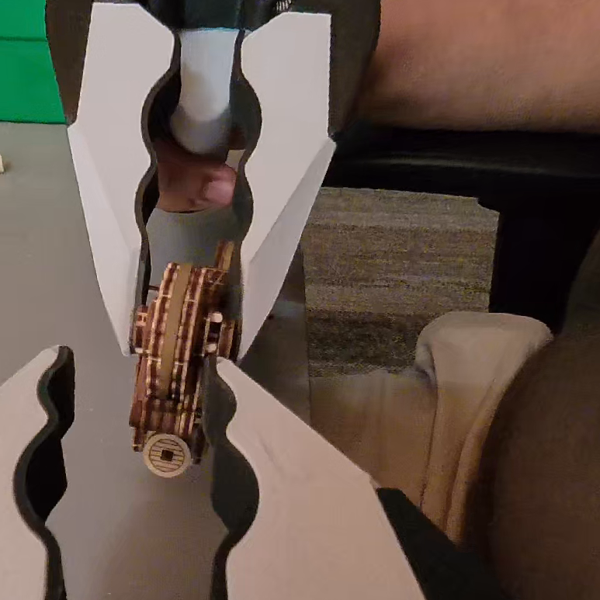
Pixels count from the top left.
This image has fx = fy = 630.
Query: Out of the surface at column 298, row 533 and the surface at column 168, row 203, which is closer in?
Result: The surface at column 298, row 533
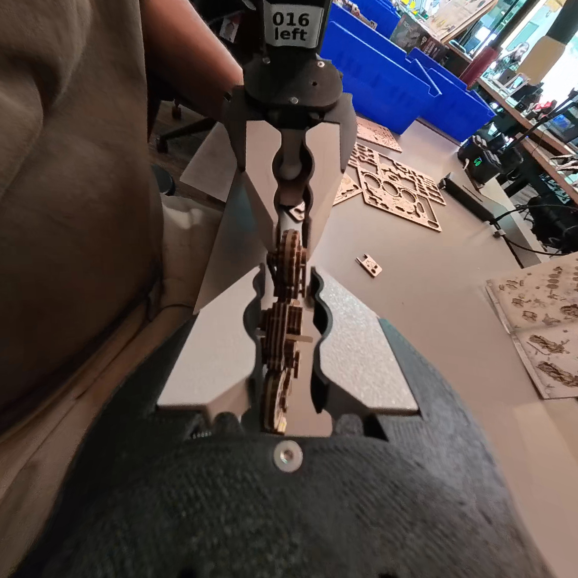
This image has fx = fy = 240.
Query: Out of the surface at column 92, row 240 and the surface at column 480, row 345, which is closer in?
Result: The surface at column 92, row 240
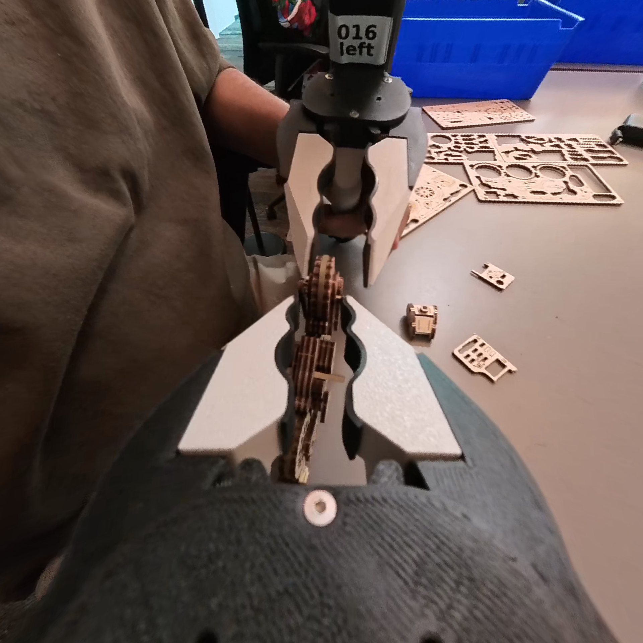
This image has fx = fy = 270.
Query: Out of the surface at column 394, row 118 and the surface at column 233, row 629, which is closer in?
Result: The surface at column 233, row 629
